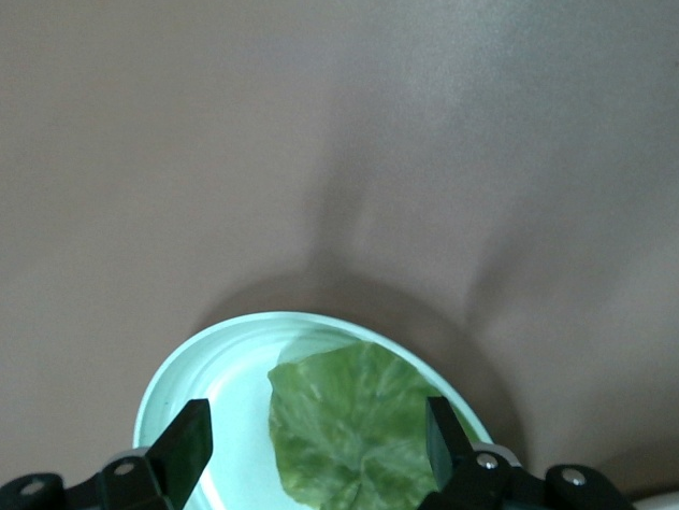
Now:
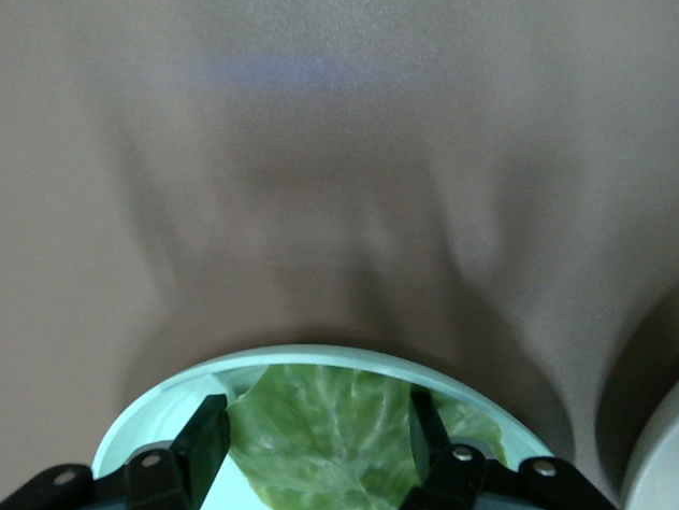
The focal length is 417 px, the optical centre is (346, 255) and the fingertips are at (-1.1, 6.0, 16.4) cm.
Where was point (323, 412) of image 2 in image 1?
[370, 396]
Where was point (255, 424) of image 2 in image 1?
[321, 375]
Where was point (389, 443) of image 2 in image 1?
[402, 440]
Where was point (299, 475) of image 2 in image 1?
[326, 430]
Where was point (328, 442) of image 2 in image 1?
[360, 420]
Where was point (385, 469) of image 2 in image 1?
[388, 462]
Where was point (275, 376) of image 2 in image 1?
[353, 352]
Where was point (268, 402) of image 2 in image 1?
[340, 366]
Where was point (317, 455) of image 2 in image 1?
[347, 424]
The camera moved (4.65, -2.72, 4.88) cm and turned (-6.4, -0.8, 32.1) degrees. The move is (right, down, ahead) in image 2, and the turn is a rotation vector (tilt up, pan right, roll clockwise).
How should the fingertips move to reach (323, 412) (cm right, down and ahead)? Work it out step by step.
Match in image 1: (370, 396)
Lens distortion: small
Corrected for the turn = (370, 396) rotated by (6.4, 0.8, -32.1) degrees = (432, 314)
Shift in x = 432 - 323 = 109 px
Pixels from centre = 432 - 346 = 86 px
Depth = (focal length * move right - pixels from centre * move ahead) / shift = (417 * 4.65 - 86 * 4.88) / 109 = (1939.05 - 419.68) / 109 = 1519.37 / 109 = 13.9 cm
Right of the camera = (x - centre x) * depth / focal length = (323 - 346) * 13.9 / 417 = -0.8 cm
Down from the camera = (y - centre y) * depth / focal length = (412 - 255) * 13.9 / 417 = 5.2 cm
Offset = (right, down, depth) - fingertips = (-0.8, 5.2, 13.9) - (-1.1, 6.0, 16.4) = (0.3, -0.8, -2.5) cm
Between the fingers? maybe
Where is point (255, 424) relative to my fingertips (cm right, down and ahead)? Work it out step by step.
Match in image 1: (321, 375)
Lens distortion: small
Corrected for the turn = (321, 375) rotated by (6.4, 0.8, -32.1) degrees = (380, 322)
Shift in x = 380 - 255 = 125 px
Pixels from centre = 380 - 346 = 34 px
Depth = (focal length * move right - pixels from centre * move ahead) / shift = (417 * 4.65 - 34 * 4.88) / 125 = (1939.05 - 165.92) / 125 = 1773.13 / 125 = 14.2 cm
Right of the camera = (x - centre x) * depth / focal length = (255 - 346) * 14.2 / 417 = -3.1 cm
Down from the camera = (y - centre y) * depth / focal length = (424 - 255) * 14.2 / 417 = 5.8 cm
Offset = (right, down, depth) - fingertips = (-3.1, 5.8, 14.2) - (-1.1, 6.0, 16.4) = (-2.0, -0.2, -2.2) cm
Between the fingers? maybe
